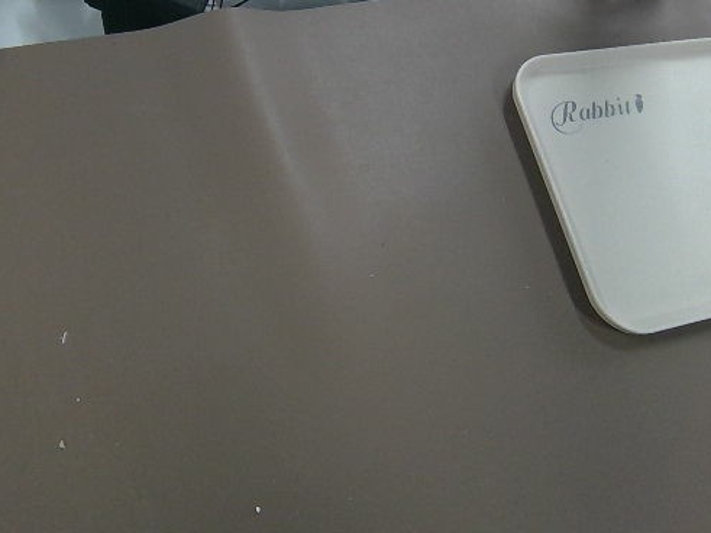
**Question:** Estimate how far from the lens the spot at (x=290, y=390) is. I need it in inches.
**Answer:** 16.0 in

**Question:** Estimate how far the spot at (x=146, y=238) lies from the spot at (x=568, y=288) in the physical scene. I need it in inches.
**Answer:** 11.3 in

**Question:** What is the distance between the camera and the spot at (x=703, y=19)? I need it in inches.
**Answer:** 23.5 in

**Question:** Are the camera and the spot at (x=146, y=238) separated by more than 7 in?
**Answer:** yes

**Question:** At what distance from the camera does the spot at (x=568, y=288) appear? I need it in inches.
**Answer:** 18.7 in

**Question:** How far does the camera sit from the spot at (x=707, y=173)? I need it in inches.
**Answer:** 21.1 in

